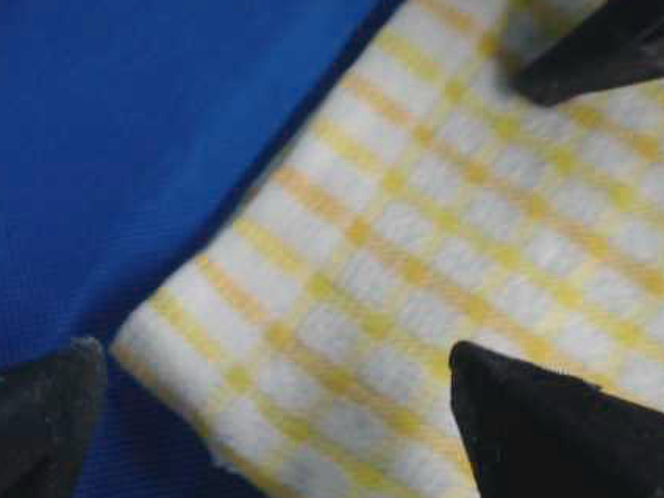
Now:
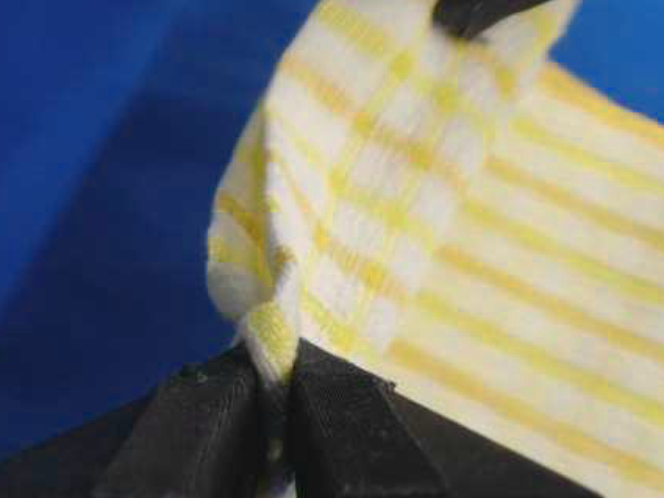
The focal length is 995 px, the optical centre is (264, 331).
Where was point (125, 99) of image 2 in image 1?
[301, 93]
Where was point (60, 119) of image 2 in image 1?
[225, 113]
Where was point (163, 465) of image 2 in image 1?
on the gripper
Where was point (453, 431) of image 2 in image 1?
on the gripper
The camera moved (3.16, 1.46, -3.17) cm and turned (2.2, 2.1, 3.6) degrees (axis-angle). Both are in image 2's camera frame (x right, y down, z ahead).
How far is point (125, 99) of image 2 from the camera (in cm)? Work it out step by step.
In image 1: (301, 93)
Lens distortion: small
Corrected for the turn = (301, 93) rotated by (-2.2, -2.1, -3.6) degrees = (251, 132)
Shift in x = 251 − 125 = 126 px
Pixels from centre = 251 − 264 = -13 px
Depth = (focal length × move right − pixels from centre × move ahead) ÷ shift = (995 × 3.16 − (-13) × (-3.17)) ÷ 126 = (3144.2 − 41.21) ÷ 126 = 3102.99 ÷ 126 = 24.6 cm
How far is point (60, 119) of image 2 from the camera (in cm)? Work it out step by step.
In image 1: (225, 113)
Lens distortion: small
Corrected for the turn = (225, 113) rotated by (-2.2, -2.1, -3.6) degrees = (177, 156)
Shift in x = 177 − 60 = 117 px
Pixels from centre = 177 − 264 = -87 px
Depth = (focal length × move right − pixels from centre × move ahead) ÷ shift = (995 × 3.16 − (-87) × (-3.17)) ÷ 117 = (3144.2 − 275.79) ÷ 117 = 2868.41 ÷ 117 = 24.5 cm
